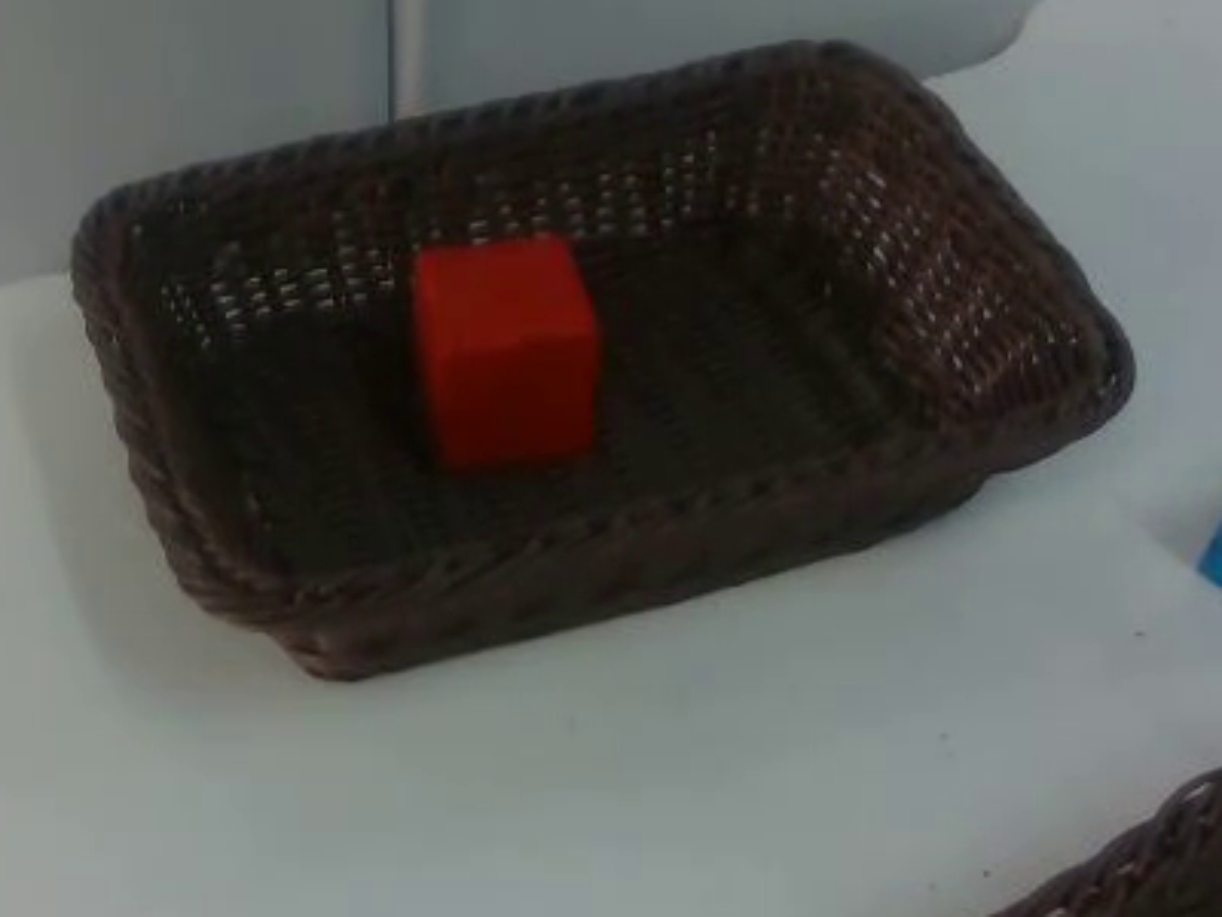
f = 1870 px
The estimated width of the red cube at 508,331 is 2.2 inches.
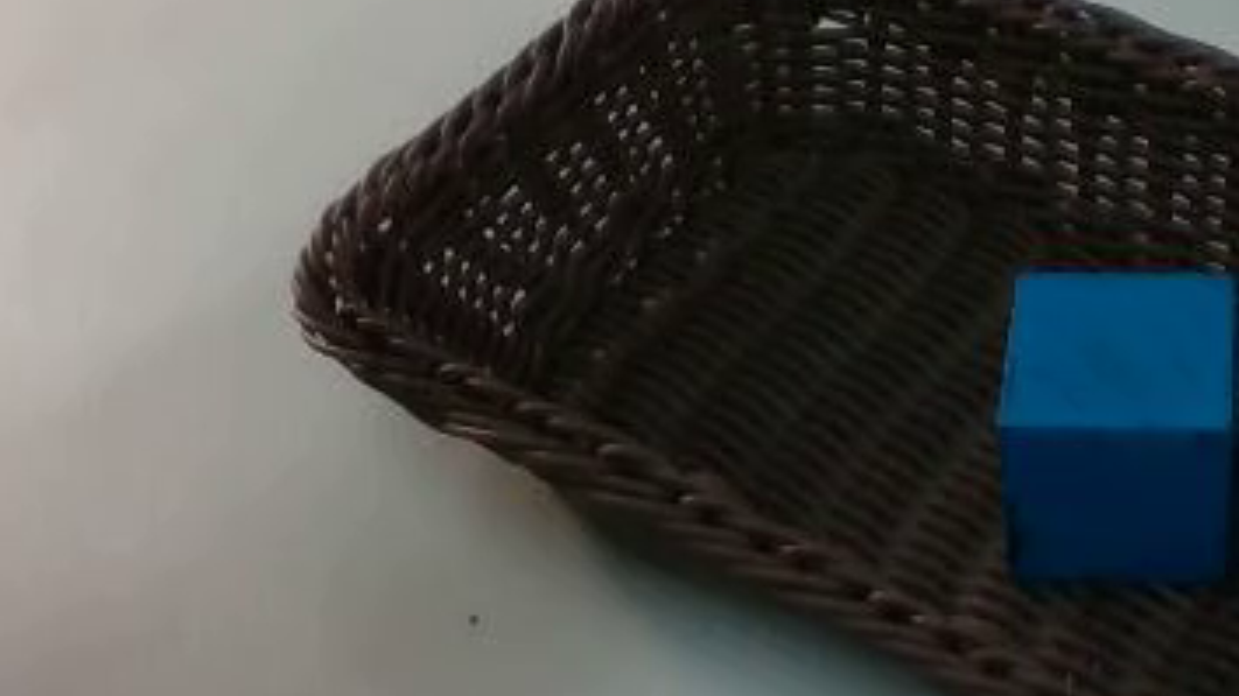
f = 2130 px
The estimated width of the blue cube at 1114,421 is 1.9 inches.
